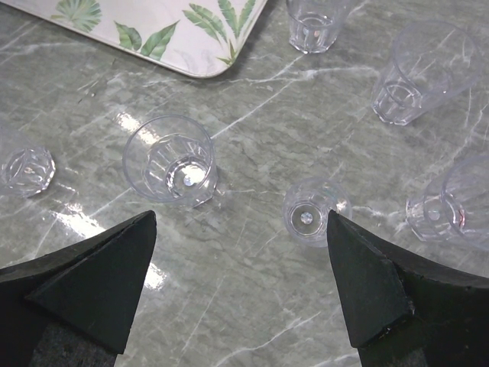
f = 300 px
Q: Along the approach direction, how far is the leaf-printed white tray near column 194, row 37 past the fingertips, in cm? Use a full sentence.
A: Projected onto the approach axis, the distance from the fingertips to the leaf-printed white tray near column 194, row 37 comes to 32.1 centimetres.
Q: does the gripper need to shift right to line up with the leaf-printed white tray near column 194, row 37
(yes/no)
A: No
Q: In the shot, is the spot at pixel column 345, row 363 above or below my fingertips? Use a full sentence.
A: The spot at pixel column 345, row 363 appears below the fingertips in the shot.
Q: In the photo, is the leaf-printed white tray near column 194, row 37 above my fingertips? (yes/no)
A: Yes.
